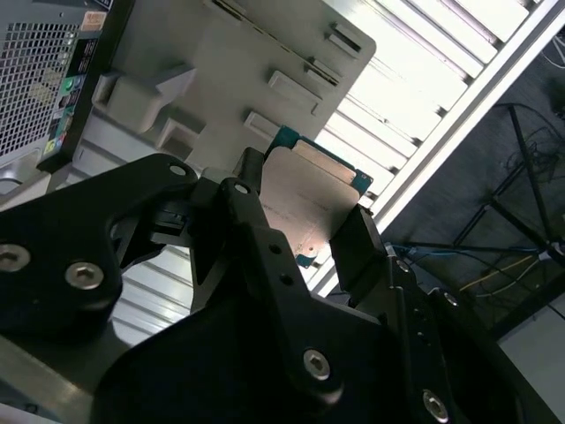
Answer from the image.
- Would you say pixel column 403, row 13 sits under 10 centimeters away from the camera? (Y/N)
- N.
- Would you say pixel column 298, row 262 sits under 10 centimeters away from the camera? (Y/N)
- N.
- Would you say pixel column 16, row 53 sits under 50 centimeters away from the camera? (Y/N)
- Y.
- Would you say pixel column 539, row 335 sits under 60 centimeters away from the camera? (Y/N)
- N.
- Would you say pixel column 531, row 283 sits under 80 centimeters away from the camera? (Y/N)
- N.
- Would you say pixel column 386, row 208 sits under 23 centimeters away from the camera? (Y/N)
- N.
